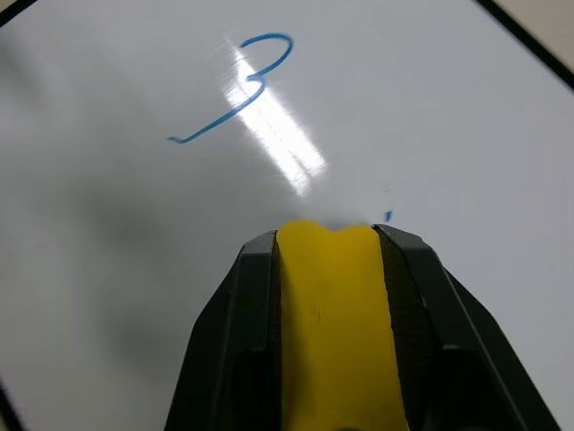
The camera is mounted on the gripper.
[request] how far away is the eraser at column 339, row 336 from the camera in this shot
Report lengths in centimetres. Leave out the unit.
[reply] 8.4
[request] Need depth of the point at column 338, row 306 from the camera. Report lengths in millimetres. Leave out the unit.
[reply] 87
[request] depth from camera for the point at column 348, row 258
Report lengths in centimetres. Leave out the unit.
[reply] 9.3
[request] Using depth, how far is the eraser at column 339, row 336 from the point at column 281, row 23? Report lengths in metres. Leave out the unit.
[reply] 0.113
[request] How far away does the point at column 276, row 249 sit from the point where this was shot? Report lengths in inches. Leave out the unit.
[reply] 3.6
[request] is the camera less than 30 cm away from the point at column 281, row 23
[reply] yep
